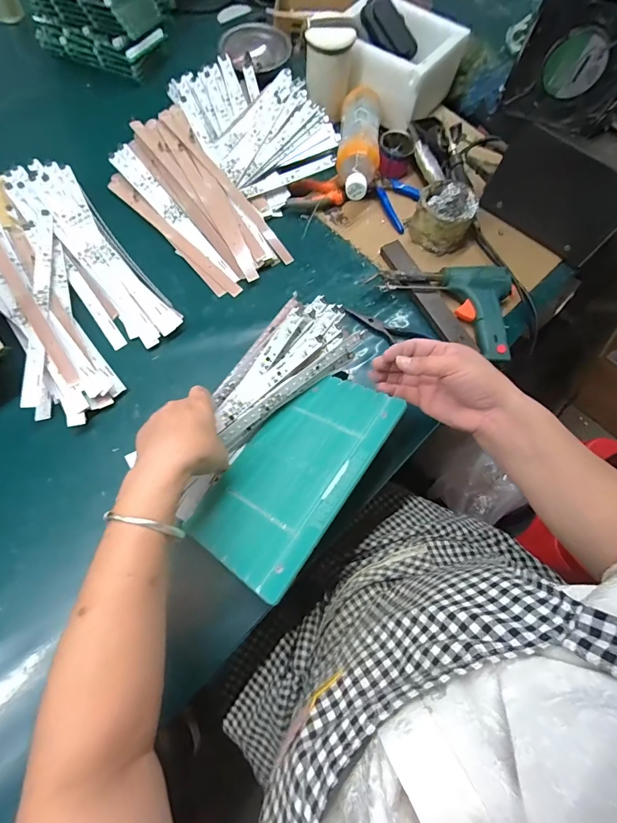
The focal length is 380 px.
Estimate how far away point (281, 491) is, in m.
0.41
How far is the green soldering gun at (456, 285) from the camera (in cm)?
53.0
